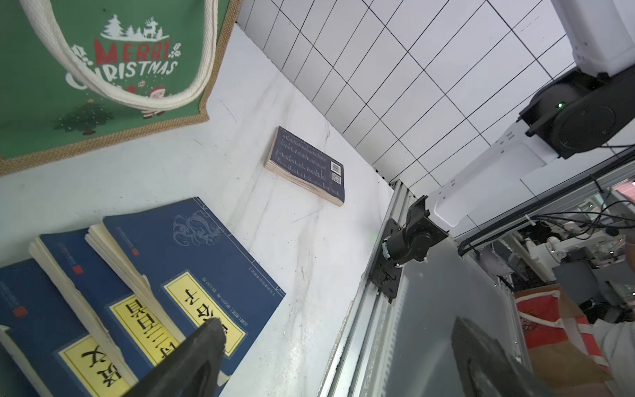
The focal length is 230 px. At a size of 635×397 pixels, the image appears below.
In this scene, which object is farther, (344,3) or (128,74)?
(344,3)

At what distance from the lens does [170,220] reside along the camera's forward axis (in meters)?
0.290

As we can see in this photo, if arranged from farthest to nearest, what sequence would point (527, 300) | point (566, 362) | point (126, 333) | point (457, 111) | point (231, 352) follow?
point (527, 300)
point (566, 362)
point (457, 111)
point (231, 352)
point (126, 333)

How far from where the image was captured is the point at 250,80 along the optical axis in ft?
1.905

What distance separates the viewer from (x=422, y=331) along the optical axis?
1.541 ft

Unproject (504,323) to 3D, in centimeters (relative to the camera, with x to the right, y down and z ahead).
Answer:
(57.1, 35.6, 67.4)

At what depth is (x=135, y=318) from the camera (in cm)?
22.2

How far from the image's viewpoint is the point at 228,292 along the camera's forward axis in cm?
28.3

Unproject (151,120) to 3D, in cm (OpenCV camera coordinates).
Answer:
(-23.8, -10.6, 35.7)

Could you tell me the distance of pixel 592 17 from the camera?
0.221 meters

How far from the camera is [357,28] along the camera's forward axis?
2.039 feet

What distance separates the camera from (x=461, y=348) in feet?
0.272

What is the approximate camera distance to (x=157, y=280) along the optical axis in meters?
0.242

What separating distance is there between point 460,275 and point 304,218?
0.531m

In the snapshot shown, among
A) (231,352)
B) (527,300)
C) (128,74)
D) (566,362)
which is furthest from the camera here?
(527,300)

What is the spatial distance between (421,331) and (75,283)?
528 mm

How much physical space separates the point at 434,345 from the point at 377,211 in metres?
0.298

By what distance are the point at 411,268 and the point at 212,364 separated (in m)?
0.550

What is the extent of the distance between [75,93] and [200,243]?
185mm

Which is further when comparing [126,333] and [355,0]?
[355,0]

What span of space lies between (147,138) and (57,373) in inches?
10.79

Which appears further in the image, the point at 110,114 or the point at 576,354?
the point at 576,354

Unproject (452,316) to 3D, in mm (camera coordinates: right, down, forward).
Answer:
(331, 269, 551)
